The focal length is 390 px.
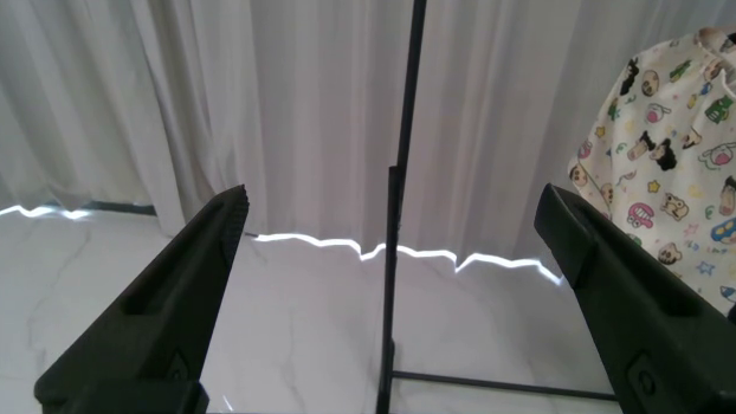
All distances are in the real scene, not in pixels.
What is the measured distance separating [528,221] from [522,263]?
0.24 meters

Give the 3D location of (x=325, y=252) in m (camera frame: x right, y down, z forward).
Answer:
(-0.186, 0.204, 1.715)

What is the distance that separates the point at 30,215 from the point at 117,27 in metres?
1.16

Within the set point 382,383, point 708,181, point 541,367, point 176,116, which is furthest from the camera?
point 176,116

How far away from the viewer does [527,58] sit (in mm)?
1295

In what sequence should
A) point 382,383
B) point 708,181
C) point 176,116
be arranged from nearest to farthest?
1. point 708,181
2. point 382,383
3. point 176,116

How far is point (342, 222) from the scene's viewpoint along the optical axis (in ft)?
5.73

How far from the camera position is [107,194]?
5.998ft

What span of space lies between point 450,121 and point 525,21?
1.322 feet

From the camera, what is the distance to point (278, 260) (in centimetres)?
165.8

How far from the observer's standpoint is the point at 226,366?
4.003ft

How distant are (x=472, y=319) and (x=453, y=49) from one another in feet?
3.22

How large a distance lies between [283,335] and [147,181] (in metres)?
0.90

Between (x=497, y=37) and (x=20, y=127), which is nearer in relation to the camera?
(x=497, y=37)

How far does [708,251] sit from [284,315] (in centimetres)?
121.0

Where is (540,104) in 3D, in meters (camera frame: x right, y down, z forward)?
(0.608, -0.361, 1.362)

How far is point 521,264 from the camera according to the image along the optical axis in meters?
1.71

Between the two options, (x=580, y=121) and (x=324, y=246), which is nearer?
(x=580, y=121)

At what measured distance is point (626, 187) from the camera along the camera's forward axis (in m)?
0.82

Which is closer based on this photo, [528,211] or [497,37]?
[497,37]

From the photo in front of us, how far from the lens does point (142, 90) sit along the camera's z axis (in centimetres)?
144.3

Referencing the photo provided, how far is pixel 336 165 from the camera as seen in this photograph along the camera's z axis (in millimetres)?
1600

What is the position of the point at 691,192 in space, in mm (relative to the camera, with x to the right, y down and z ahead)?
(607, -28, 722)
